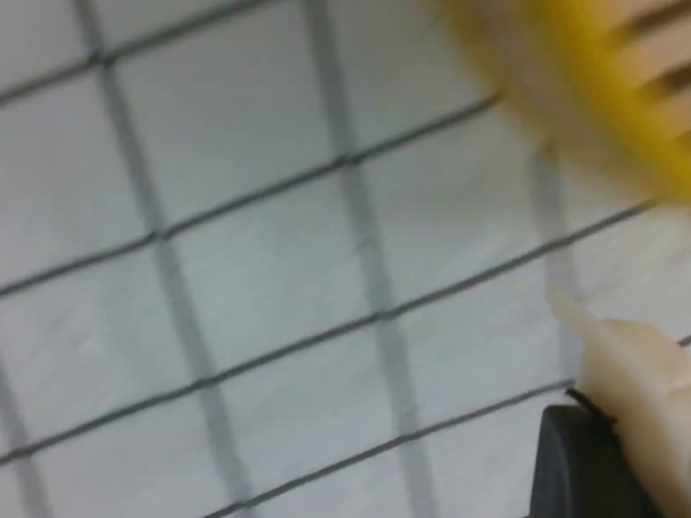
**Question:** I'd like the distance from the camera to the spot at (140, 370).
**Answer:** 204 millimetres

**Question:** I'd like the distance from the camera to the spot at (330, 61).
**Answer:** 188 millimetres

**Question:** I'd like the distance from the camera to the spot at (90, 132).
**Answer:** 186 millimetres

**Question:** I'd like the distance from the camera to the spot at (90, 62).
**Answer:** 181 millimetres

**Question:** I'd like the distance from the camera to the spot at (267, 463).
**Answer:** 216 millimetres

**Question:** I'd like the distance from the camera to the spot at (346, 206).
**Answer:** 199 millimetres

